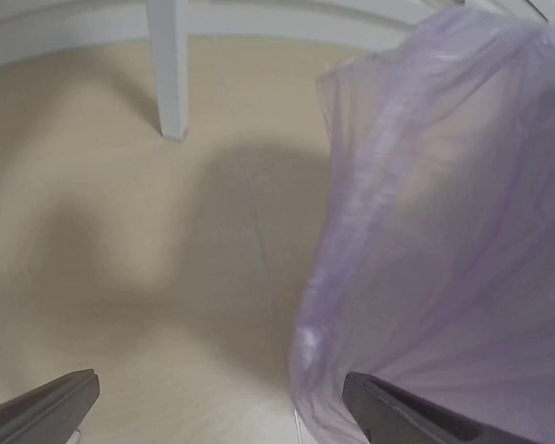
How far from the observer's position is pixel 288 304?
249 mm

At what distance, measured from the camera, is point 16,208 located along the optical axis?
202mm

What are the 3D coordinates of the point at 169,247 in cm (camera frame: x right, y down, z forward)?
(-9.9, 2.3, 23.7)

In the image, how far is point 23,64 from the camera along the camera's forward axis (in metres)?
0.285

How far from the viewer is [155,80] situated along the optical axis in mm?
220

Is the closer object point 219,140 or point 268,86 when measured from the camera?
point 219,140

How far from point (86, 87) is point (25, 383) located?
37.1 centimetres

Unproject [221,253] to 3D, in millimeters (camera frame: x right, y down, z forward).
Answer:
(-52, 30, 250)

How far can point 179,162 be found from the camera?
280 mm

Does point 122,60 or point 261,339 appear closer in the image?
point 261,339

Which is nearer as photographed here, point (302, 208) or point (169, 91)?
point (169, 91)

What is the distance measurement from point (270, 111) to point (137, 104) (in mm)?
173

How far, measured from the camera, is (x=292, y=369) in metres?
0.224

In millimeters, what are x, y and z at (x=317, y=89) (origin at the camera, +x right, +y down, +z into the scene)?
(67, -202, 403)

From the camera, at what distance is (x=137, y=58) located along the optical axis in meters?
0.341

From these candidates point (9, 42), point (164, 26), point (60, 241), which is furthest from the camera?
point (9, 42)

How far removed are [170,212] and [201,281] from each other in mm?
76

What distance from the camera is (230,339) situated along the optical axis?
220 mm

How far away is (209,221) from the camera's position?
260mm

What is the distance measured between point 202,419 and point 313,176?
0.275 metres

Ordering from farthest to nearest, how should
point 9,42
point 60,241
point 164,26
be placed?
point 9,42 → point 60,241 → point 164,26

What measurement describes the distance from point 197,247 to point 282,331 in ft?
0.363

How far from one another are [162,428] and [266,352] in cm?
11.2
